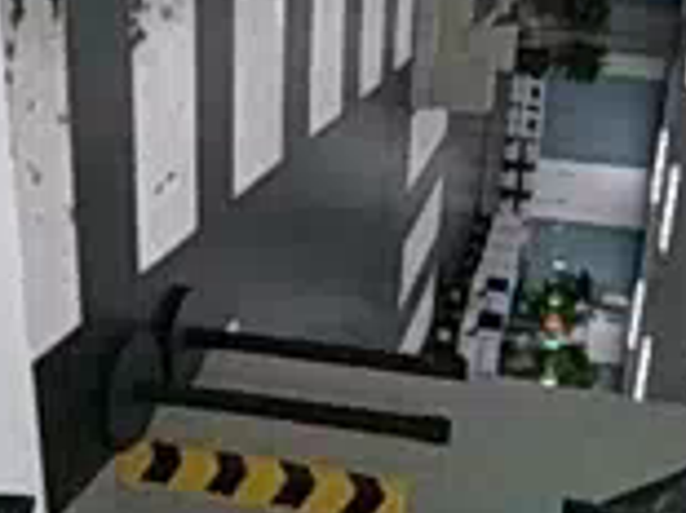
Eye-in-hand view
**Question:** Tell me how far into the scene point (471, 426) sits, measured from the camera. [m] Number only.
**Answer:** 2.927

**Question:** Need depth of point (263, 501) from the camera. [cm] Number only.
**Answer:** 256.2

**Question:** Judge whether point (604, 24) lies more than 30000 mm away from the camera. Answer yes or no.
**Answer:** no

